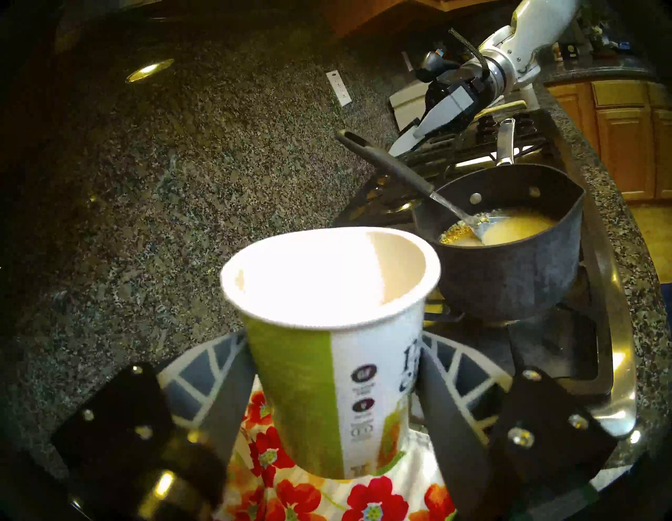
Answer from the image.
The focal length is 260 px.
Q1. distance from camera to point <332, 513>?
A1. Roughly 186 millimeters.

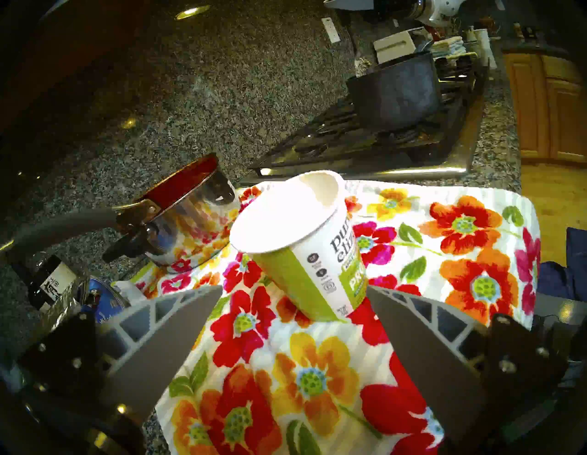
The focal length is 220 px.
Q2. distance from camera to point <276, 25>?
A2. Roughly 657 millimeters.

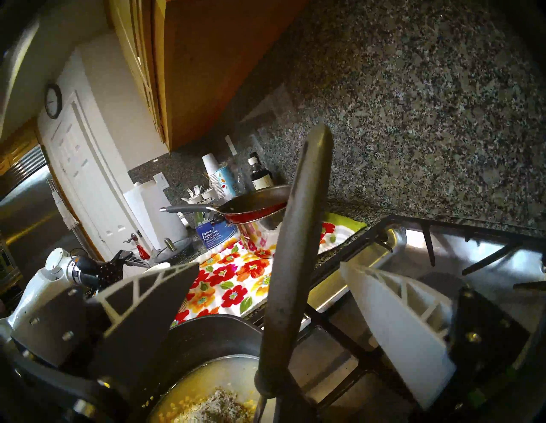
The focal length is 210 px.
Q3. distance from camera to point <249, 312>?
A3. Roughly 324 millimeters.

